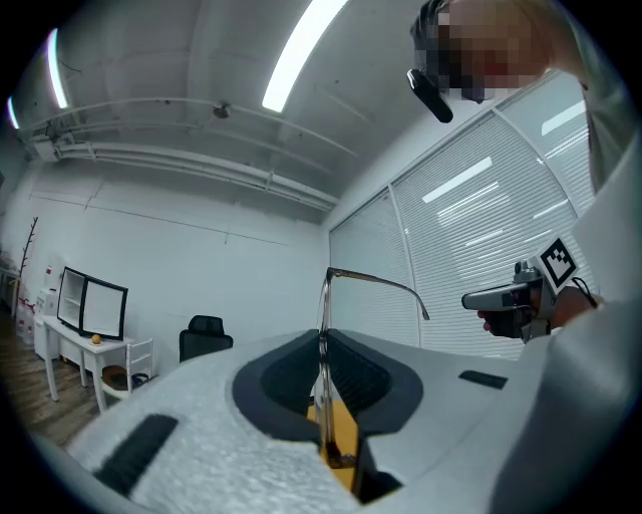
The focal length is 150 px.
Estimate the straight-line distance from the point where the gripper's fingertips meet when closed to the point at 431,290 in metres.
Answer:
1.063

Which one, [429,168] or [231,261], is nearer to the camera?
[429,168]

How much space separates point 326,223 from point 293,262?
803 millimetres

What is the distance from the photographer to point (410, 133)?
1133 mm

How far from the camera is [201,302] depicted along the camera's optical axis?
4.481 ft

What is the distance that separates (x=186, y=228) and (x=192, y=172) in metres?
0.699

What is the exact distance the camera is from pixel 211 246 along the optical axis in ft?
5.225

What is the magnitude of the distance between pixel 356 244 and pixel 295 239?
967 millimetres

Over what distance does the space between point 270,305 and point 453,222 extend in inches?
76.33

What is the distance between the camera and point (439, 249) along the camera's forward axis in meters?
0.864

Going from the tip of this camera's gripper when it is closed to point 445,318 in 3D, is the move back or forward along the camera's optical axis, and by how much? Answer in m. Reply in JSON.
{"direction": "forward", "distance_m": 0.630}

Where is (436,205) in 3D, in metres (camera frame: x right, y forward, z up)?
(0.839, 0.910, 0.373)

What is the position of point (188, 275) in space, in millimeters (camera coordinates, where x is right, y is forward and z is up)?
(-1486, 1367, -212)

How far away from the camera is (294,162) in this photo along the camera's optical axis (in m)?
2.303

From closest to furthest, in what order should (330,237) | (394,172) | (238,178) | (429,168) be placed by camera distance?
(429,168) → (394,172) → (238,178) → (330,237)

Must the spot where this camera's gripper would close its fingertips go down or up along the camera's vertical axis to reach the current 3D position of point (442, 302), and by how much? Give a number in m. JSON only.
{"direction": "down", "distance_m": 0.238}

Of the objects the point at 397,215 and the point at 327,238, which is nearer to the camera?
the point at 397,215

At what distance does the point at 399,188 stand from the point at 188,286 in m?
2.386

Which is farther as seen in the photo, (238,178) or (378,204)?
(238,178)

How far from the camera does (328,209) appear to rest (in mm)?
2229

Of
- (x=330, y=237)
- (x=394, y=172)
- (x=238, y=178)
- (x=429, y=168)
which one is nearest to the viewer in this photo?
(x=429, y=168)

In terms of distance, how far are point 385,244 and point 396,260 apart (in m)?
0.195

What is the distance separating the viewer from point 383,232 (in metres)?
1.323

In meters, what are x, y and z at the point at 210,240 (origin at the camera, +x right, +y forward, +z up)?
(-1.354, 1.604, 0.198)

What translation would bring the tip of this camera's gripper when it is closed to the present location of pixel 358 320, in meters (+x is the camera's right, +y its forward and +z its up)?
(0.358, 1.278, -0.573)

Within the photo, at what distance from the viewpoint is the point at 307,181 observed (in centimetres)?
246.9

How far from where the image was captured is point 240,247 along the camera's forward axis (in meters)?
1.776
